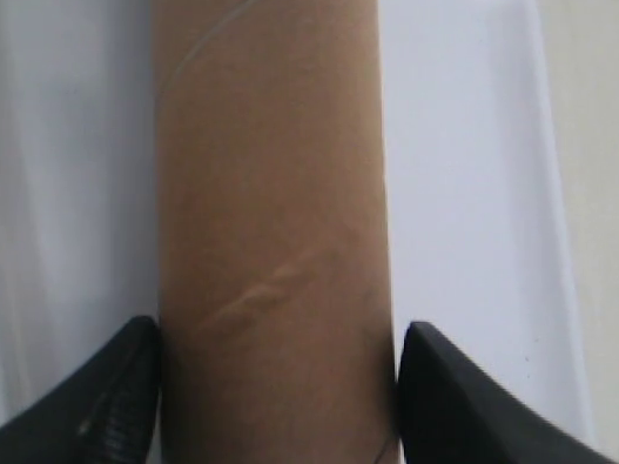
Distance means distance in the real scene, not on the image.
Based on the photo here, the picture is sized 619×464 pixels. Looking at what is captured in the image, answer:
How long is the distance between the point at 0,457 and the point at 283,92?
76mm

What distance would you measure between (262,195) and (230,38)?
3.2 centimetres

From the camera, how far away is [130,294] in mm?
143

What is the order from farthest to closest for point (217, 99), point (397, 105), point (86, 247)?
point (397, 105) → point (86, 247) → point (217, 99)

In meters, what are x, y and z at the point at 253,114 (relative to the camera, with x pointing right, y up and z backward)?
(-0.011, 0.023, -0.111)

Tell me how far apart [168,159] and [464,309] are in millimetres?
128

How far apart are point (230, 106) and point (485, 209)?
0.131 meters

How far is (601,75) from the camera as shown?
0.264 meters

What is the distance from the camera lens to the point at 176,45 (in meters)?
0.117

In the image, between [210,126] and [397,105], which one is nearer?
[210,126]

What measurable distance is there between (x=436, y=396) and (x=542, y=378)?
5.90 inches

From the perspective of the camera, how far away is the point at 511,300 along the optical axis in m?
0.220

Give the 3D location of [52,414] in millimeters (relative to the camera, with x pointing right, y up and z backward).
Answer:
(-35, -25, -79)

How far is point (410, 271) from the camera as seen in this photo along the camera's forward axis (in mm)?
195

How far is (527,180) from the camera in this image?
0.735 ft

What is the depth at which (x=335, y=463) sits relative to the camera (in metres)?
0.111

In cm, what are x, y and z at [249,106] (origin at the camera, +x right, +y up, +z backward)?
(-1.2, 2.4, -11.1)

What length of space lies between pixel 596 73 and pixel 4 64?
0.239 meters

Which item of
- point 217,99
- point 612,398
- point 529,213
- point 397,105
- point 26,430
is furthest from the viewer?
point 612,398

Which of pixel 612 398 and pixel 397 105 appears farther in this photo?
pixel 612 398

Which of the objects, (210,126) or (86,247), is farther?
(86,247)

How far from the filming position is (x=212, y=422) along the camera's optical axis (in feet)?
0.365

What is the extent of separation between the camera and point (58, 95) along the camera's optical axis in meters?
0.135
